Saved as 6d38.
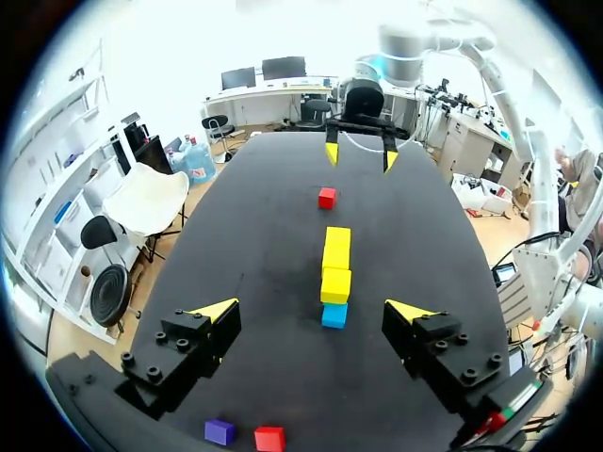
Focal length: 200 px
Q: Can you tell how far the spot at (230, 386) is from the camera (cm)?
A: 19.1 centimeters
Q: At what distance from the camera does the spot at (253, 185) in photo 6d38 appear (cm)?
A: 48.1 centimeters
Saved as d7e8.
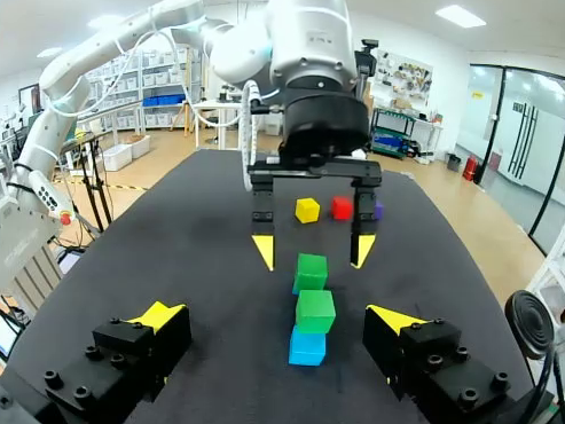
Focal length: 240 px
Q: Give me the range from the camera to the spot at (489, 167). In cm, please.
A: 311.8 centimeters
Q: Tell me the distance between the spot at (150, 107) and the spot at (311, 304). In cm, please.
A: 493.8 centimeters
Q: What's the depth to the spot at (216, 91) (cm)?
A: 390.8 centimeters
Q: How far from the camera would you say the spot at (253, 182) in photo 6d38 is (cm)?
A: 48.8 centimeters
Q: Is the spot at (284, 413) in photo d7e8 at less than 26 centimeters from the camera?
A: yes
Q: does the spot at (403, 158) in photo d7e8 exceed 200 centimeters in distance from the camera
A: yes
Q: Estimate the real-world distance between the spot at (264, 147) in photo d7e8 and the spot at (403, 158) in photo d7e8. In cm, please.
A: 240.6 centimeters
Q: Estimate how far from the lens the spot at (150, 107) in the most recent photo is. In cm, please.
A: 385.5 centimeters
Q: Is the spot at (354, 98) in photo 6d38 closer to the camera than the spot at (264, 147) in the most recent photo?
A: yes
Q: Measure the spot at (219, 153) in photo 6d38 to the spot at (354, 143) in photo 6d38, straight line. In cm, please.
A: 229.5 centimeters
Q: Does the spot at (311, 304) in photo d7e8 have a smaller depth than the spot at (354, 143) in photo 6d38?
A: yes
